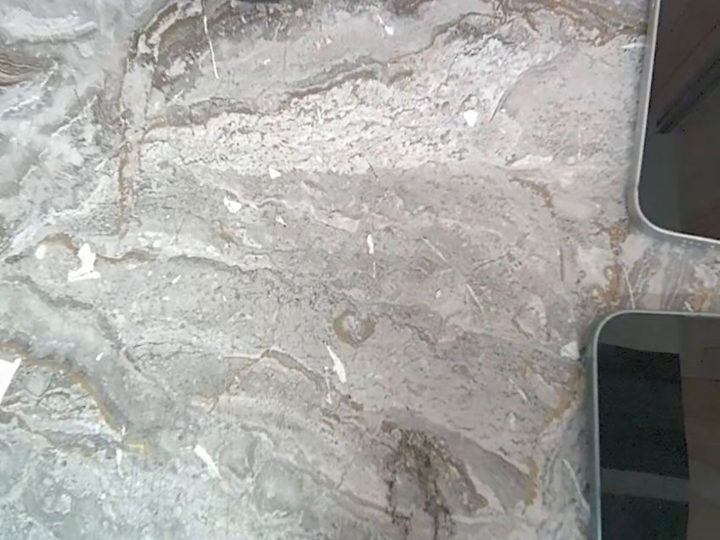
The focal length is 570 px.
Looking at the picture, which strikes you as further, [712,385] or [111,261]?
[111,261]

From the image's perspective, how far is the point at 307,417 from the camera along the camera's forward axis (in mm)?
197

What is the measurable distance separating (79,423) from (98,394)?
0.038 ft

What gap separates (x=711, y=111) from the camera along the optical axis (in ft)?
0.653

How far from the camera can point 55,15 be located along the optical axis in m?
0.232

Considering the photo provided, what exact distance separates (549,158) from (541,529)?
0.119 metres

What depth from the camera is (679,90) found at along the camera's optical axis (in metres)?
0.201

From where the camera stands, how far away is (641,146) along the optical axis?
199 millimetres

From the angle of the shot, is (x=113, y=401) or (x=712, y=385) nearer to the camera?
(x=712, y=385)

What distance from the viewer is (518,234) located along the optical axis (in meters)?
0.203

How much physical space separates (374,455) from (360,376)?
0.081ft

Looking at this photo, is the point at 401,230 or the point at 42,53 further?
the point at 42,53

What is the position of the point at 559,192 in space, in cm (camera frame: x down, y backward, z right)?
(-2.6, -20.5, 7.1)

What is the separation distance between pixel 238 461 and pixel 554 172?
0.148 m

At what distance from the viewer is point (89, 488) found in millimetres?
199

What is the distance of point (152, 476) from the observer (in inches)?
7.78

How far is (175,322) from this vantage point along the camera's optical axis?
0.207m

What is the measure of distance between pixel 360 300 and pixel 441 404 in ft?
0.143

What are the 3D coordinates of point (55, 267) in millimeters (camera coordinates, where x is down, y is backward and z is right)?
(-1, -214, -117)

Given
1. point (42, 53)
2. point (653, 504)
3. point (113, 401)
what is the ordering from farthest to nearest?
1. point (42, 53)
2. point (113, 401)
3. point (653, 504)

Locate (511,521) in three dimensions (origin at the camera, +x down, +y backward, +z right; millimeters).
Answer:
(76, -186, 48)

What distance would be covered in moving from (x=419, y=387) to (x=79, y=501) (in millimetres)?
124

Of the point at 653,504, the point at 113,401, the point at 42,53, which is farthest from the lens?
the point at 42,53
